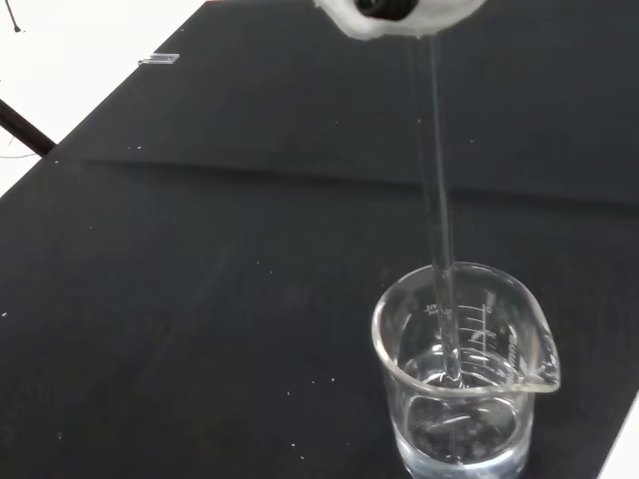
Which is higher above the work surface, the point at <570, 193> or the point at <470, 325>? point at <470, 325>
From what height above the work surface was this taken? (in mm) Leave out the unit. 300
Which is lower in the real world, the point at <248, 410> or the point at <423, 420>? point at <248, 410>
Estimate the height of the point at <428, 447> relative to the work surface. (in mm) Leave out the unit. 45
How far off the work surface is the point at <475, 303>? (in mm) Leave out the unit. 77
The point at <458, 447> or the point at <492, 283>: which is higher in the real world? point at <492, 283>
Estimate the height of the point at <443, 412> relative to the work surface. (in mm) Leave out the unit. 76
